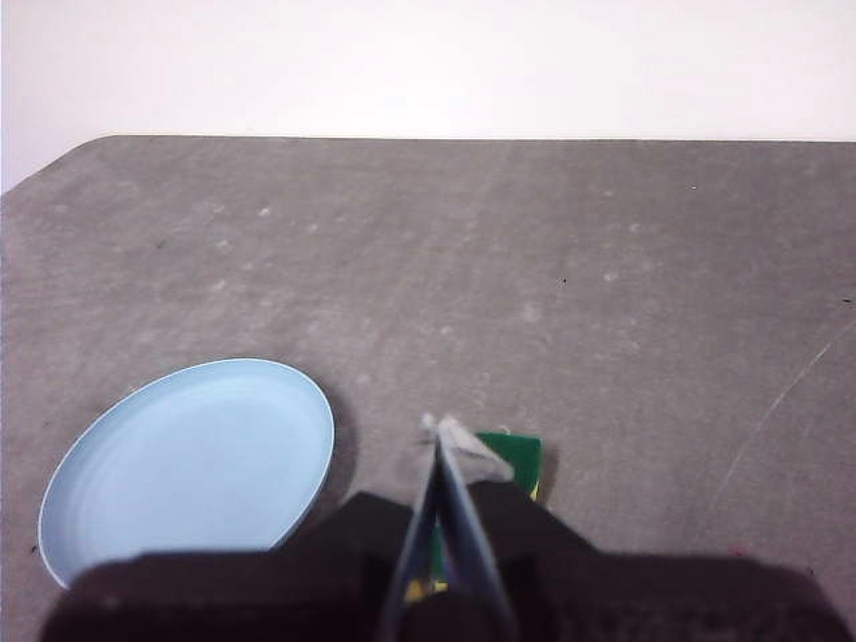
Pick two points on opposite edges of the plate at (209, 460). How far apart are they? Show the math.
Real span ~ 20.0 cm
Edge pixels: (46, 491), (333, 438)
Span in the image = sqrt((333 - 46)**2 + (491 - 438)**2) = 292 px
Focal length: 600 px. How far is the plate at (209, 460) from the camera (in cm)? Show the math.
Depth = focal length * real span / span in the image = 600 * 20.0 / 292 = 41.1 cm
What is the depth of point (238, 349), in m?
0.539
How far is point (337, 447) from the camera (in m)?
0.443
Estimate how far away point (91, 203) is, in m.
0.792
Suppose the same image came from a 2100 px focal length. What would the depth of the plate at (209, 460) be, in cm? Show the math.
Depth = focal length * real span / span in the image = 2100 * 20.0 / 292 = 143.8 cm
